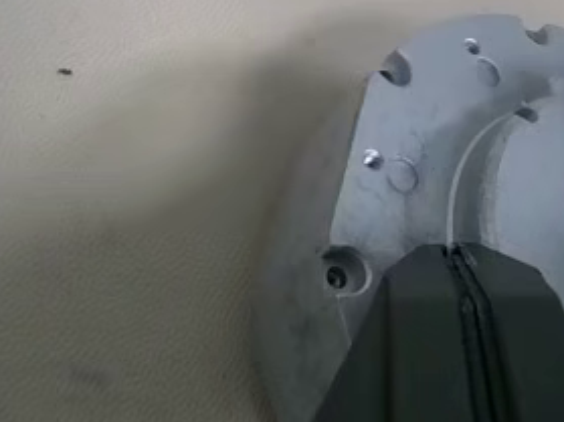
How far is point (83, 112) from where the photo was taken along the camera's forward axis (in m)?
0.124

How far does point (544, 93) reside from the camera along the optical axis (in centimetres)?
12.5

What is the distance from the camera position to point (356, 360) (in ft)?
0.248

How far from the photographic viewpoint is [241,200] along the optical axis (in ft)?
0.429

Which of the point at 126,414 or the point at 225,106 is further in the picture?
the point at 225,106

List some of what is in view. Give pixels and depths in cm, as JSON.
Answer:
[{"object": "motor housing", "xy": [411, 148], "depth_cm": 11.1}]

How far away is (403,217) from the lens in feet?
0.347

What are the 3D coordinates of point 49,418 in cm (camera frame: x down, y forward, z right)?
(2.7, 10.6, -2.9)

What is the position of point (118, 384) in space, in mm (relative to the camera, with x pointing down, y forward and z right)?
(24, 111, -22)

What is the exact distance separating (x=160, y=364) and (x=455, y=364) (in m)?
0.057

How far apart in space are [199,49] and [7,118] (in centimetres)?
3.4

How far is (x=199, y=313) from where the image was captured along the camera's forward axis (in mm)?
120

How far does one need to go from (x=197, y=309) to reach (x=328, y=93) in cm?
5.0

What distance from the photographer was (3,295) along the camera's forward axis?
109 millimetres

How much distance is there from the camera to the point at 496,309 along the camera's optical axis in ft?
0.246

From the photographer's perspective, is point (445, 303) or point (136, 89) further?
point (136, 89)

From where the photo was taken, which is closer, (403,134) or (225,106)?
(403,134)

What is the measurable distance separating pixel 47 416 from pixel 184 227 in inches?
1.33
